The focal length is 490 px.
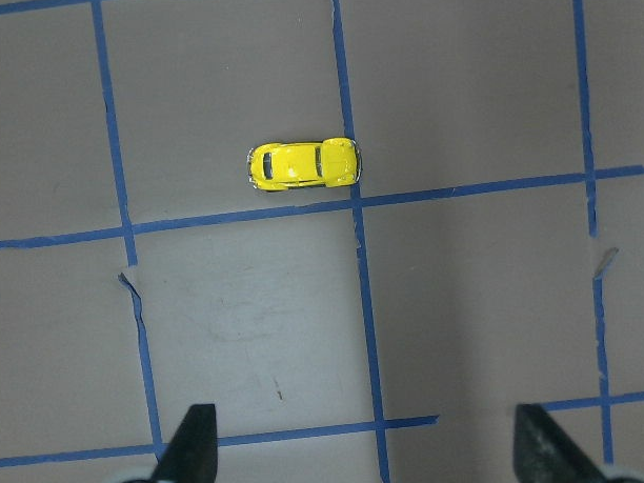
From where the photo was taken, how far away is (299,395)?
52.3 cm

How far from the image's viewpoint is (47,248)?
51.3 cm

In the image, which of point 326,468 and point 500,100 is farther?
point 326,468

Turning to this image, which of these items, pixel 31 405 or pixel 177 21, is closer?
pixel 177 21

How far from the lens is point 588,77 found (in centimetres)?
48.9

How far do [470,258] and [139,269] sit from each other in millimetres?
348

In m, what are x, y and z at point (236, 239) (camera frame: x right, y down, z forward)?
(-0.090, -0.002, 0.510)

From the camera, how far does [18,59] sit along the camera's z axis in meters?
0.50

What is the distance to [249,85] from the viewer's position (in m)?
0.50

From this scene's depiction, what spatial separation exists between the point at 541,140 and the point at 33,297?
55.5 cm

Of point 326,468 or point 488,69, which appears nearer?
point 488,69

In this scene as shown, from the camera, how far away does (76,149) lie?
50.3cm

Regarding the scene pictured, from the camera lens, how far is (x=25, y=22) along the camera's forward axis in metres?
0.49

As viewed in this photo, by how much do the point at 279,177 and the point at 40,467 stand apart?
0.41 metres

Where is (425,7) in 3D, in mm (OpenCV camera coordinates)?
(104, -234, 485)

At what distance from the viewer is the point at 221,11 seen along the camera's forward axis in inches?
19.24

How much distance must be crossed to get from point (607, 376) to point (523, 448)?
460 mm

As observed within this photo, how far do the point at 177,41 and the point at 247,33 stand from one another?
72 millimetres

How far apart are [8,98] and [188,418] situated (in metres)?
0.50

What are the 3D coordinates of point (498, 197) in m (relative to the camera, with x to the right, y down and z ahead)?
(0.182, -0.046, 0.501)

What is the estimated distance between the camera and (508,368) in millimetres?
518
